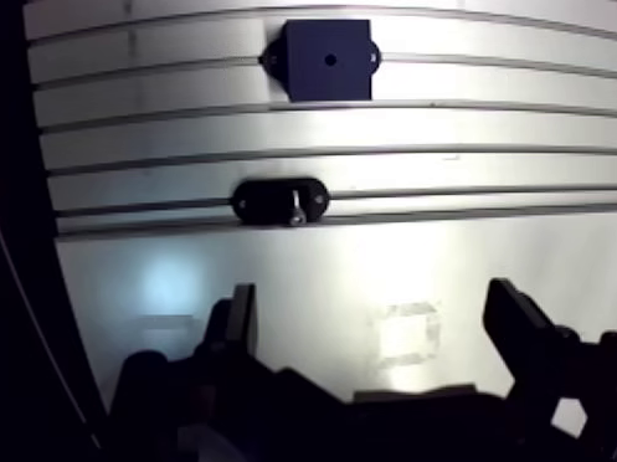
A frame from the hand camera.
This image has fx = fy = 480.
depth to the small black holder = 19.9 inches
depth to the dark blue block = 15.8 inches
depth to the slotted table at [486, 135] = 19.6 inches
the small black holder maximum length = 4.3 inches
width of the small black holder in scene = 2.0 inches
the dark blue block at [344, 76] distance from the slotted table = 7.9 inches
